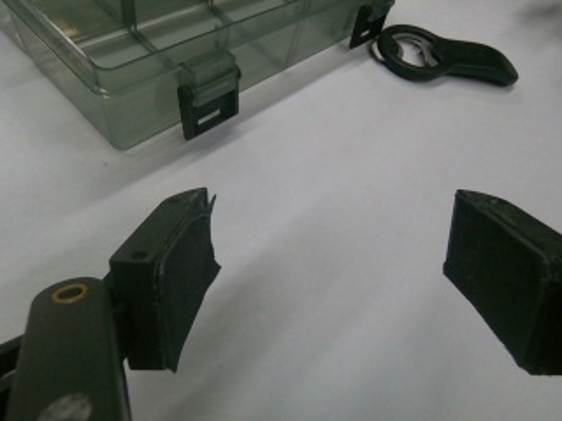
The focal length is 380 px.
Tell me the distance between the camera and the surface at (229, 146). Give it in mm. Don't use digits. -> One hundred sixty-six millimetres
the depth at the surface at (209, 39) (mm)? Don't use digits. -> One hundred thirty-seven millimetres
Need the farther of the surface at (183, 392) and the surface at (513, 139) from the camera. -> The surface at (513, 139)
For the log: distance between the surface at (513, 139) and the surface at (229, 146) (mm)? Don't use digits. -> One hundred sixty-three millimetres
